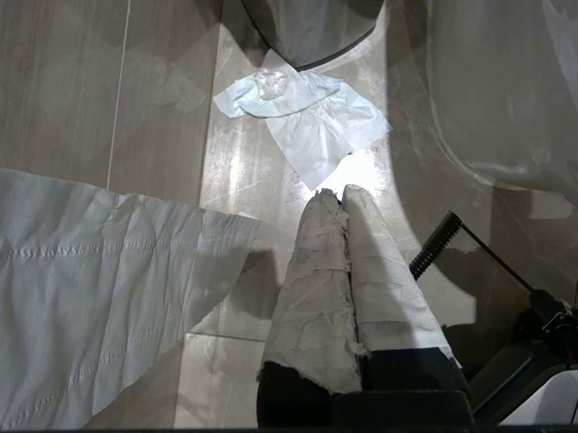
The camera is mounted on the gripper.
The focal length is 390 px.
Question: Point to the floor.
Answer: (168, 73)

